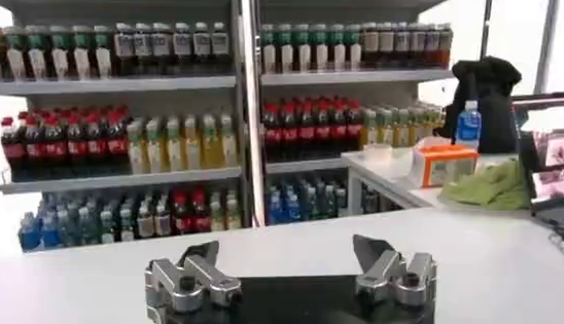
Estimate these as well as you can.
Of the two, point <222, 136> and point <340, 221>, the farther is point <222, 136>.
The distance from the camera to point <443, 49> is 5.0 feet.
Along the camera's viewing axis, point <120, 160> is 4.4 feet out.
